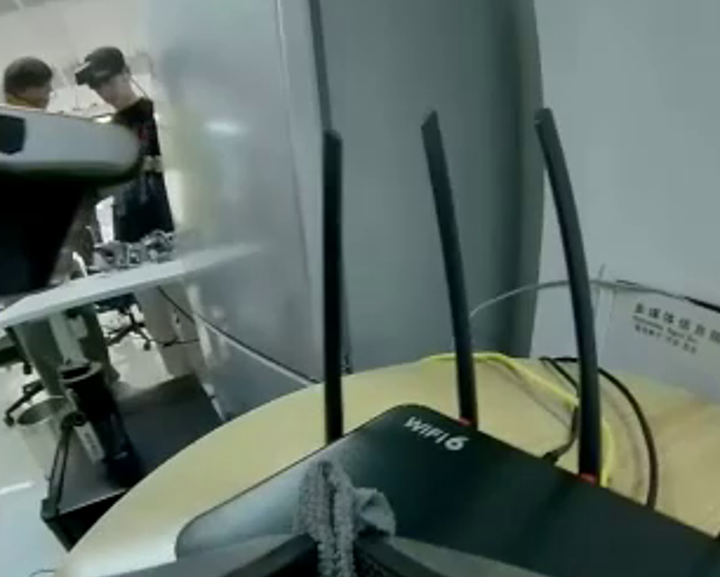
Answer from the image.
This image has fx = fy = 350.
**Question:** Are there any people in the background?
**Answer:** Yes, two people can be seen in the background on the left.

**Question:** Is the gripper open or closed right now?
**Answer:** The gripper looks closed, with its jaws pinched around a piece of grey fabric.

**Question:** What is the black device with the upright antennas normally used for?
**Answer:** It is normally used to provide a wireless internet connection to nearby devices.

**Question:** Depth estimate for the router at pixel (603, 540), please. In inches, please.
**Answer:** It's about 4.1 inches away.

